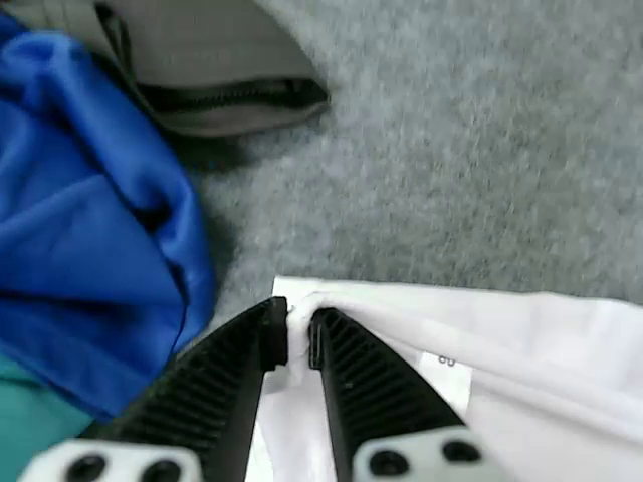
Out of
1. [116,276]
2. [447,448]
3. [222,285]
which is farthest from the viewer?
[222,285]

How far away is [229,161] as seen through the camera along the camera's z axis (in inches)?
7.35

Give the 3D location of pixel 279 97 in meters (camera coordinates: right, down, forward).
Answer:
(-0.012, -0.054, 0.179)

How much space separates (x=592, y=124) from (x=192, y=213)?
0.530 ft

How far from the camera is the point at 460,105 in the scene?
0.616ft

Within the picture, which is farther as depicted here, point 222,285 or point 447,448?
point 222,285

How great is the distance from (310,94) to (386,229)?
61mm

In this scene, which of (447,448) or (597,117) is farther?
(597,117)

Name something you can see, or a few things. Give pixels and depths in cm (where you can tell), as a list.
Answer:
- small tag (447, 363): 14.2 cm
- blue shirt (90, 200)
- grey-green shirt (201, 60)

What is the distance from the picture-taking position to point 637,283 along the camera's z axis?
0.179 metres

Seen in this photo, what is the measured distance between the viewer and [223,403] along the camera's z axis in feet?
0.295

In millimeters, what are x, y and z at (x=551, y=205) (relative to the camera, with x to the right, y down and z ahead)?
(96, -12, 183)

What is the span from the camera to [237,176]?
0.186 m

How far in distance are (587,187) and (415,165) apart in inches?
2.70

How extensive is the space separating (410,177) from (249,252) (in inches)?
2.83

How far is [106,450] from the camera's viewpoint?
73mm

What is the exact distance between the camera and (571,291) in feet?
0.589

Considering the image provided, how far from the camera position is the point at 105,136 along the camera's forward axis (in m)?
0.142
